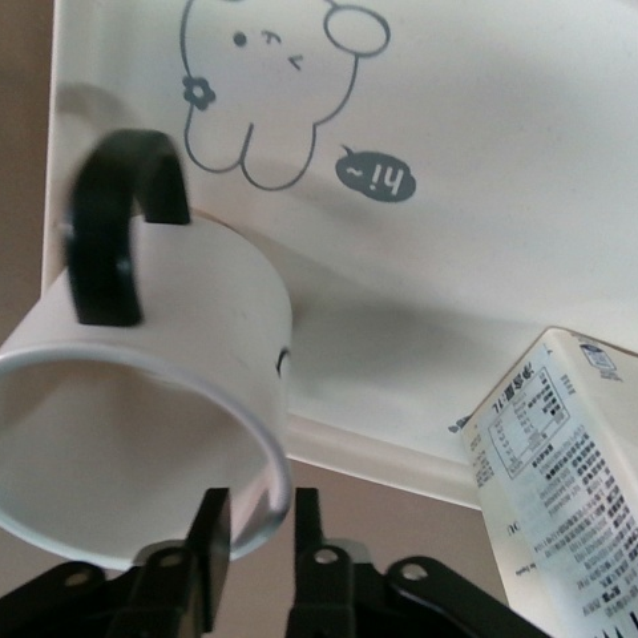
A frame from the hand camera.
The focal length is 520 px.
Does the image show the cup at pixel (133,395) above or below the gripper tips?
above
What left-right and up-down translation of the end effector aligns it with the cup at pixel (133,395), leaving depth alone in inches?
left: 2.2 in, up: 1.1 in
